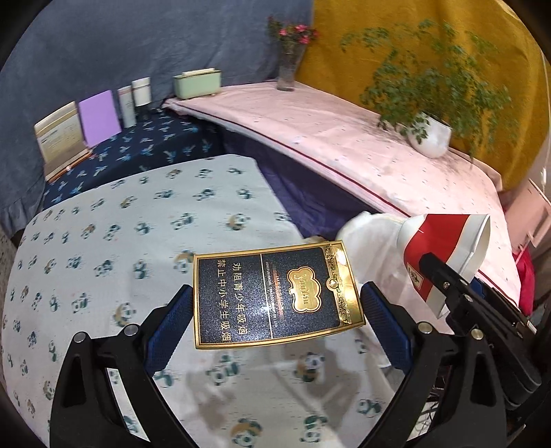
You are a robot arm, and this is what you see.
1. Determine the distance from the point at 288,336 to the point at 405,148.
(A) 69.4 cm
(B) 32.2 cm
A
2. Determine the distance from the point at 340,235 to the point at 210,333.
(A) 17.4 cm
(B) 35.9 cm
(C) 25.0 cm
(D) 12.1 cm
C
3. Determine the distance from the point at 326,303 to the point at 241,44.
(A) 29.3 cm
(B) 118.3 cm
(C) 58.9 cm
B
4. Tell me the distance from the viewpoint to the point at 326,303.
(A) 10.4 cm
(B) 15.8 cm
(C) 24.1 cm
A
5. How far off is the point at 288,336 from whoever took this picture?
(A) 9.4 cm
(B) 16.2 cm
A
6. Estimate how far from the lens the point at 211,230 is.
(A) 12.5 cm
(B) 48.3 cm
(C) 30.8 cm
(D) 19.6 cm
C
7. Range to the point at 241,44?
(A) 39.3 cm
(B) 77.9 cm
B
